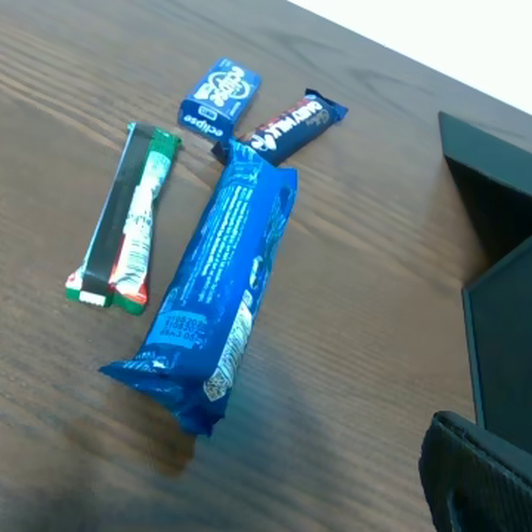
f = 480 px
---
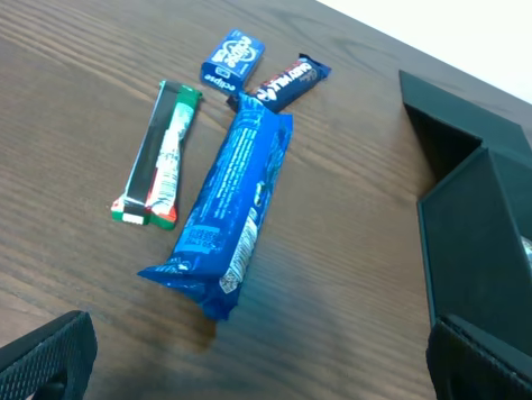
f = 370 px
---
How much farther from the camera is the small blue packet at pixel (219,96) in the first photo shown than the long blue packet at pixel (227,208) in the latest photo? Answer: 132mm
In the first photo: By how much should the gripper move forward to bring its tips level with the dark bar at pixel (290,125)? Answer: About 288mm
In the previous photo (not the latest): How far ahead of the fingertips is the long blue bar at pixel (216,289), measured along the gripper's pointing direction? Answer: About 113mm
